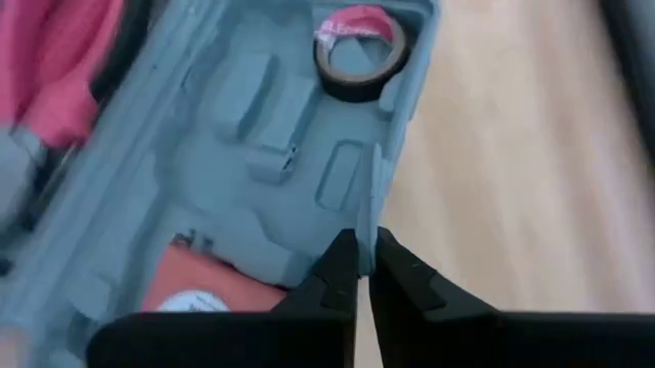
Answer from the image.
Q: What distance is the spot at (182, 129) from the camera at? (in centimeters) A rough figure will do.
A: 17
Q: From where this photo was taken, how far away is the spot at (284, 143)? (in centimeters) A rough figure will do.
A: 15
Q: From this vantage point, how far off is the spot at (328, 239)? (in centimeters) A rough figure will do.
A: 14
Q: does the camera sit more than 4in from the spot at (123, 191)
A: Yes.
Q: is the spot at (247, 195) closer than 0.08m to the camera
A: No.
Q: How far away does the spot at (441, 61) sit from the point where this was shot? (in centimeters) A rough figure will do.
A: 24
